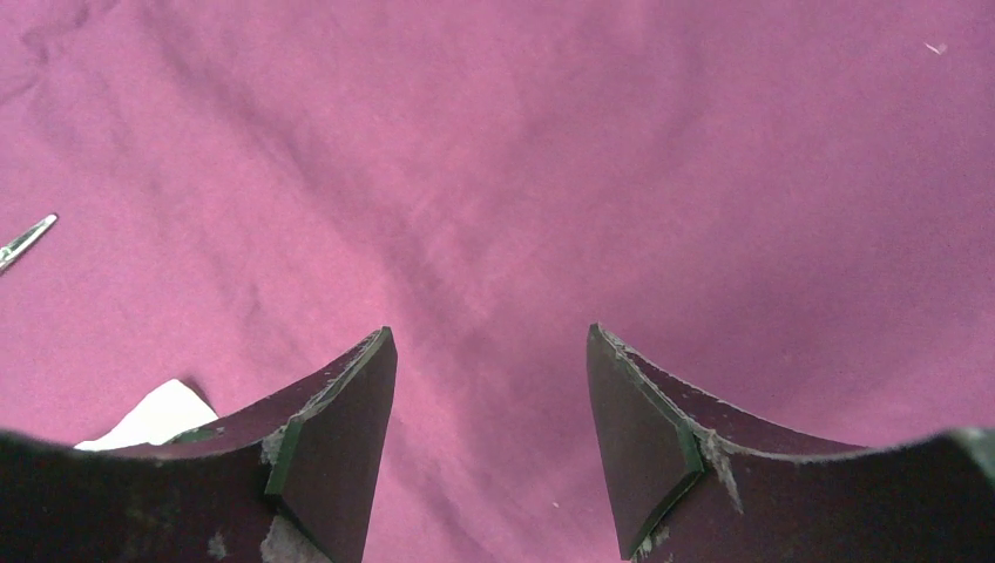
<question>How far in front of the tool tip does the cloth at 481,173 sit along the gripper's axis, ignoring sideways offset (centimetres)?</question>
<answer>approximately 7.2 cm</answer>
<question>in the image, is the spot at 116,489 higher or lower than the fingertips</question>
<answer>lower</answer>
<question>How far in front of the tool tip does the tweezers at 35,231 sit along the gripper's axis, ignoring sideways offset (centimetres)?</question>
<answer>approximately 6.5 cm</answer>
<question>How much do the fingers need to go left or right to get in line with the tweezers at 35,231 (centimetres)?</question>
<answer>18.7 cm to the left</answer>
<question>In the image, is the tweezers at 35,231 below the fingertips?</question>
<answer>no</answer>
